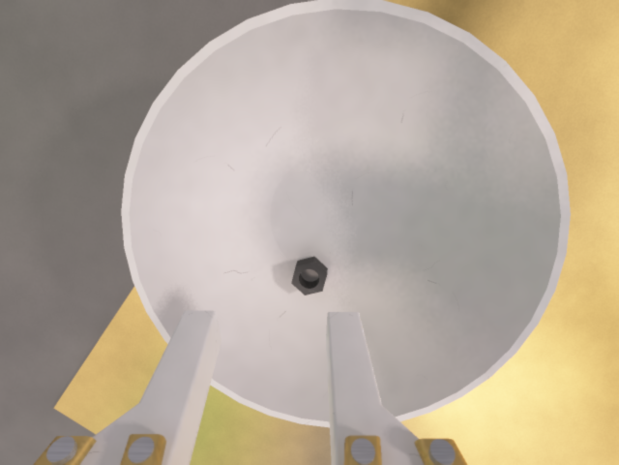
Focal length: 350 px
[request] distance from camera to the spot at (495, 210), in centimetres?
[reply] Roughly 14.1cm
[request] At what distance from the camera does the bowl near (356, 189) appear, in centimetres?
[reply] Roughly 16.7cm
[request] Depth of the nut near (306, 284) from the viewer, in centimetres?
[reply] Roughly 17.6cm
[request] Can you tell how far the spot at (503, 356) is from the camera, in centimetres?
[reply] Roughly 13.2cm
